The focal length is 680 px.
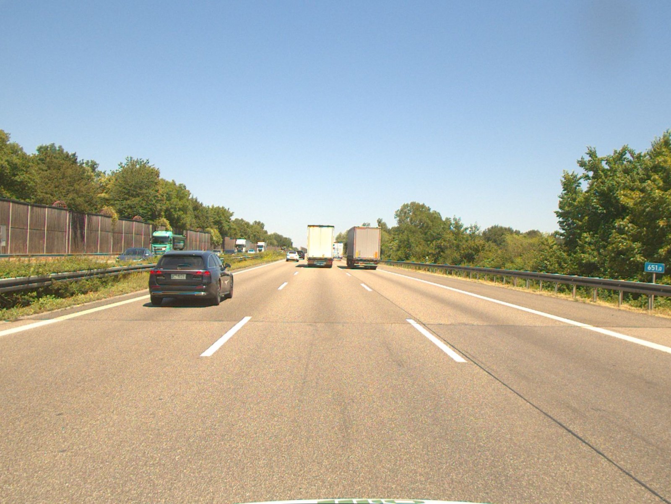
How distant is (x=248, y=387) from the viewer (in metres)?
7.75

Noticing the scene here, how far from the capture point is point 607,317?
16.6 meters

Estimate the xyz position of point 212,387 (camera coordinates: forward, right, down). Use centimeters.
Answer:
(750, -136, 143)

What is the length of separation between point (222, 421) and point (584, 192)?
115 feet

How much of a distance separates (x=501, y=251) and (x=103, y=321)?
143 feet

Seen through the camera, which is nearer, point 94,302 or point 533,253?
point 94,302

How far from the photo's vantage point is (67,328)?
13128mm

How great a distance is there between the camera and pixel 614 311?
1795cm

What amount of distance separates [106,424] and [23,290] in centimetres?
1257

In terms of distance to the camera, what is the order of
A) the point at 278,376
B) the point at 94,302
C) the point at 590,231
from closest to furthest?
the point at 278,376
the point at 94,302
the point at 590,231

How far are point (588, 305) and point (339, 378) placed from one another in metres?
13.7

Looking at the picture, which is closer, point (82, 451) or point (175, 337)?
point (82, 451)

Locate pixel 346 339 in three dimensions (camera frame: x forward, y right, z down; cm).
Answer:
(1182, 19, 145)

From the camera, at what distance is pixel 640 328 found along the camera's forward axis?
46.2ft

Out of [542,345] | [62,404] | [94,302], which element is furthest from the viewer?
[94,302]

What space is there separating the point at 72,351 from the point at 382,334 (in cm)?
554

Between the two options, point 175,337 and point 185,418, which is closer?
point 185,418

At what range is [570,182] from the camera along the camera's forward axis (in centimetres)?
3646

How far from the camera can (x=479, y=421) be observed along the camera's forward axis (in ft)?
20.5

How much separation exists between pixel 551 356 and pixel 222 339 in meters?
5.36

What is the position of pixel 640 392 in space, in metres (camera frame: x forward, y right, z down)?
(7.78, 3.49, 1.53)

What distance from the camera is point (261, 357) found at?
9686mm

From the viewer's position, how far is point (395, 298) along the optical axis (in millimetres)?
22219
